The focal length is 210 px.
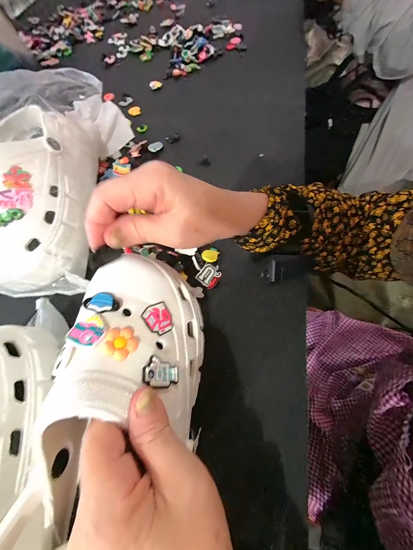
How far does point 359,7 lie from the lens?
1.604 feet

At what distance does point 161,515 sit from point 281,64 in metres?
1.514

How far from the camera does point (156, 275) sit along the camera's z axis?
19.4cm

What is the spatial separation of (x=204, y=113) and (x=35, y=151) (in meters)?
0.469

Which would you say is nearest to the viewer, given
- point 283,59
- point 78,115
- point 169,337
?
point 169,337

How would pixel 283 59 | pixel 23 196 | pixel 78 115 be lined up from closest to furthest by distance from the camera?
pixel 23 196
pixel 78 115
pixel 283 59

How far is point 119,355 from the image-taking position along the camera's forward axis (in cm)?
14.9

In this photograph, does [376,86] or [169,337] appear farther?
[376,86]

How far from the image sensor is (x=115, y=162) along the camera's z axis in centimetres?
37.4

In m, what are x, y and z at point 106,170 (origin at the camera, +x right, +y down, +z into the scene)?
(-0.177, -0.185, 0.374)

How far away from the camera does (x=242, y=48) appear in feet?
1.709

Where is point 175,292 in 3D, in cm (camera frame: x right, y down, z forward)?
(-2.9, 1.6, 19.7)

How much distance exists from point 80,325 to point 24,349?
0.317ft

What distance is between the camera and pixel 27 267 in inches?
9.23

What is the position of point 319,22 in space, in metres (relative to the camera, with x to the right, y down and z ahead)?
(0.464, -1.037, 0.869)

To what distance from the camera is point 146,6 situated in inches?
27.22

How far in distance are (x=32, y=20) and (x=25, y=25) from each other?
3.5cm

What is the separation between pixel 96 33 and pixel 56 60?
153 mm

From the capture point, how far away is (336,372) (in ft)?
1.341

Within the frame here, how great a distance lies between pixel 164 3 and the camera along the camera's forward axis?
2.270 feet

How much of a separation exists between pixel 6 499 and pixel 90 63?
0.855 m

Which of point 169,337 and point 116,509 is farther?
point 169,337

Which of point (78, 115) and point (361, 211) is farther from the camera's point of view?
point (78, 115)
